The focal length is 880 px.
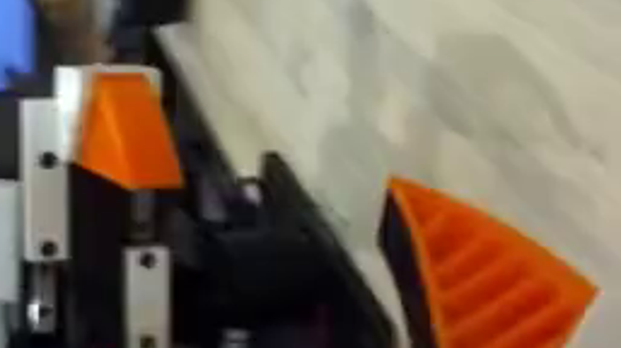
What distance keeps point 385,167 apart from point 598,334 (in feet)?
1.23

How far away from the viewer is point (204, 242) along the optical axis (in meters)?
0.57

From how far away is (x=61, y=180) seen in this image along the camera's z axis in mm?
376

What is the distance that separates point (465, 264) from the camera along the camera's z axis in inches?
5.37

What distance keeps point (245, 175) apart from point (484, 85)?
0.37 metres

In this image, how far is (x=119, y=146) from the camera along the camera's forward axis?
1.001ft

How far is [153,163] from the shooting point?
0.993 ft

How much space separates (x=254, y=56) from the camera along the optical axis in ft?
2.19

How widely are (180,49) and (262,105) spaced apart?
9.56 inches

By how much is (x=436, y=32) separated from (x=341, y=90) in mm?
111

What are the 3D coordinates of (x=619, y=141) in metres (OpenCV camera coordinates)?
(0.104, -0.012, 0.329)

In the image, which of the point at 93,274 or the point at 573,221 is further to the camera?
the point at 93,274

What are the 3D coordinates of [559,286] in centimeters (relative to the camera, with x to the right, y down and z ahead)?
(3.4, 1.5, 13.1)

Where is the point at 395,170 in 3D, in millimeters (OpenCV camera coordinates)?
(43, -2, 483)

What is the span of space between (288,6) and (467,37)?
210 millimetres

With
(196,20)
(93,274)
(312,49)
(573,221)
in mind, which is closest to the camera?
(573,221)

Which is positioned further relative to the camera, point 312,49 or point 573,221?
point 312,49

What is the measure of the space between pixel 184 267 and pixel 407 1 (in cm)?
21.7

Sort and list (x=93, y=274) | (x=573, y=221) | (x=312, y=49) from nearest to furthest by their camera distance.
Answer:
(x=573, y=221) < (x=93, y=274) < (x=312, y=49)

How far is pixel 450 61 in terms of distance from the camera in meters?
0.42

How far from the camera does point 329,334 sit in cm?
57.2

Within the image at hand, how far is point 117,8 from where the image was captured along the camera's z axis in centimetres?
87.4
